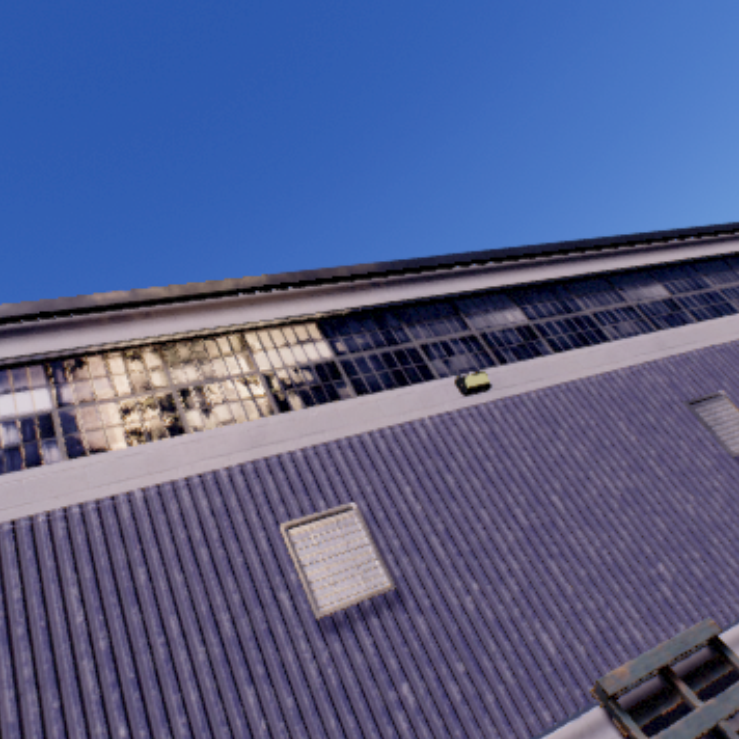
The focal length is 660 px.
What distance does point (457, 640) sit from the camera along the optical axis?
778 cm

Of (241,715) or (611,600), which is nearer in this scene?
(241,715)

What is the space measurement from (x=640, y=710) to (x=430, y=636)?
224cm

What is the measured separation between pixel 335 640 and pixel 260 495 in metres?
1.63

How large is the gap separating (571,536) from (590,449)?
5.11ft

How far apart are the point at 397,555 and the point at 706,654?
3762 millimetres

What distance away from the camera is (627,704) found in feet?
26.8

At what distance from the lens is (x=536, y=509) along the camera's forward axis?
926 centimetres

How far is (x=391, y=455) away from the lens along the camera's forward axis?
8.86 metres

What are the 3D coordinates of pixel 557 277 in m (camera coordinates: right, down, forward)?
(3.34, -1.78, 12.75)

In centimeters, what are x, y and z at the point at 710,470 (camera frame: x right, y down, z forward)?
(484, 133, 1100)

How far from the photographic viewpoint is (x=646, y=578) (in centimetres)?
929

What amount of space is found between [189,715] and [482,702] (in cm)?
293

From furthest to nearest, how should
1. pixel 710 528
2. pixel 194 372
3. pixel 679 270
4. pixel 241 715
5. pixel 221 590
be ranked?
pixel 679 270
pixel 710 528
pixel 194 372
pixel 221 590
pixel 241 715

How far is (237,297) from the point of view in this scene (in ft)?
31.0

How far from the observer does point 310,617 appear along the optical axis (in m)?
7.25

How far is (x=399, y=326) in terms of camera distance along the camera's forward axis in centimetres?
1058

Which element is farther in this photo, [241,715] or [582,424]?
[582,424]

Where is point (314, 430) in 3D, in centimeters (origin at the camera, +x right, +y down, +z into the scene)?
(-75, 73, 861)

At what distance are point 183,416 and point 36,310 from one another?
7.53 feet

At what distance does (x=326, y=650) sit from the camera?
23.4ft

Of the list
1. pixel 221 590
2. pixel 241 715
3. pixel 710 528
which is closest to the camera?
pixel 241 715

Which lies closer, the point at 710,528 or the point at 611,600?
the point at 611,600
